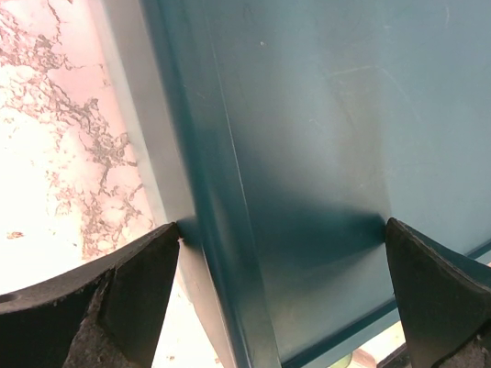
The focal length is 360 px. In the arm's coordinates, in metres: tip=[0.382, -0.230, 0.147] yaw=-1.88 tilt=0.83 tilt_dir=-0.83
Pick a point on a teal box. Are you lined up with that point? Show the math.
Teal box: at (399, 100)
Spot straight below the gripper: (281, 228)
Error right in the picture ≈ 0.039 m
Error up in the picture ≈ 0.051 m
Picture right, in the arm's axes = (cos(yaw), sin(yaw)) = (cos(-1.88), sin(-1.88)) = (-0.304, -0.953)
Picture up, in the arm's axes = (-sin(yaw), cos(yaw)) = (0.953, -0.304)
Move = error right × picture right + error up × picture up = 0.039 × (-0.304, -0.953) + 0.051 × (0.953, -0.304) = (0.037, -0.053) m
Target = tip + move = (0.382, -0.230) + (0.037, -0.053) = (0.419, -0.283) m
Distance to move = √(0.037² + (-0.053)²) = 0.065 m
Lined up (within 0.02 m)? 0.065 ≥ 0.02, so no
